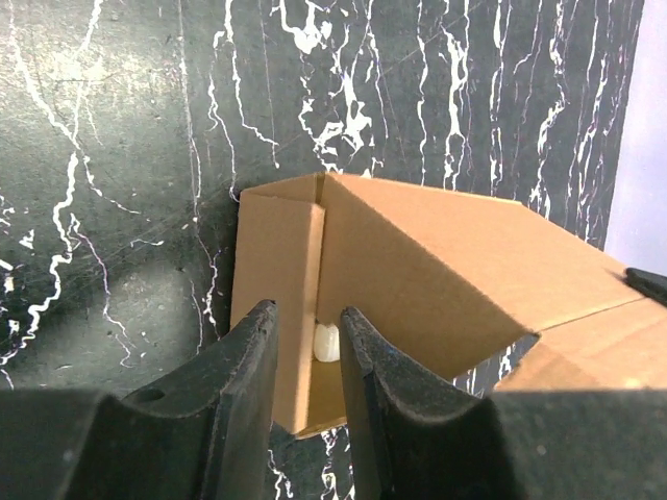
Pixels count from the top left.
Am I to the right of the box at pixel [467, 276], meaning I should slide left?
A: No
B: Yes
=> A
